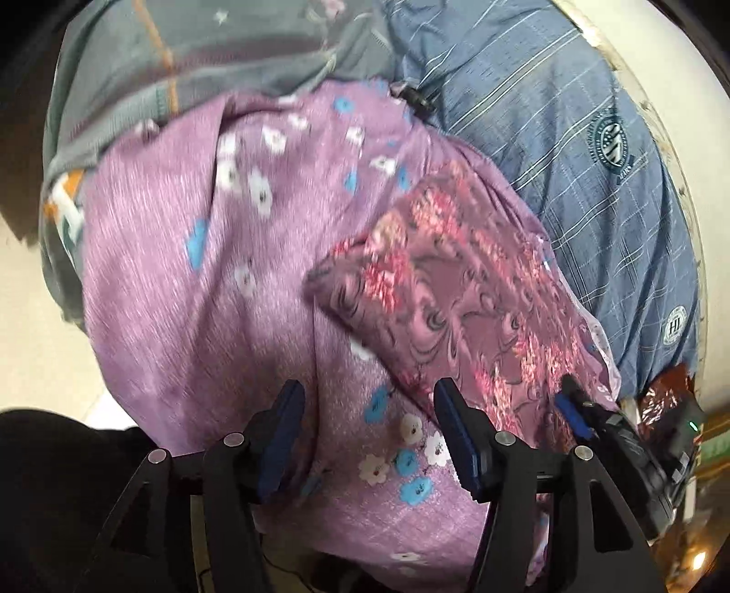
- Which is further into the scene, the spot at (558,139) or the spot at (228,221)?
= spot at (558,139)
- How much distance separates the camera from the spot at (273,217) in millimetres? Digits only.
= 159
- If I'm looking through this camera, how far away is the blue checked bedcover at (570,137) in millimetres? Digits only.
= 334
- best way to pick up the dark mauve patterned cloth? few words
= Pinch a raised fold, lift gently
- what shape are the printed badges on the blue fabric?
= The badges are round.
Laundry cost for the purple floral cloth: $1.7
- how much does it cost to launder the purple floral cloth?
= Laundering it costs $1.7.
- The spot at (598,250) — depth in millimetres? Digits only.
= 413
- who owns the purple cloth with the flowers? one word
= Unknown
